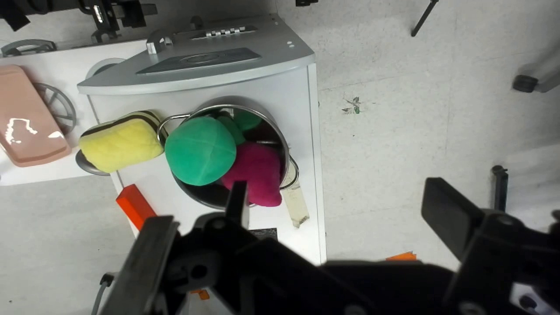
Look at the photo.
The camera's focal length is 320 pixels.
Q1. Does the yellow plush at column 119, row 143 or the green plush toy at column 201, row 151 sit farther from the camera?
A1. The yellow plush, it's more distant.

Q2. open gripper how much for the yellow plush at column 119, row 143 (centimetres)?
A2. Close to 4.7 centimetres.

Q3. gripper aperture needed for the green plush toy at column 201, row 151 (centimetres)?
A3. About 6.2 centimetres, judging by the image.

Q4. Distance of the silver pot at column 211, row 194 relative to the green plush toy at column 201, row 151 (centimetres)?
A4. I'd say 9.1 centimetres.

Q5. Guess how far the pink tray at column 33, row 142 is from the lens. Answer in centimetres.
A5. That's 72.5 centimetres.

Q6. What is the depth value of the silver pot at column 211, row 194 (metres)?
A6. The silver pot at column 211, row 194 sits about 0.352 metres away.

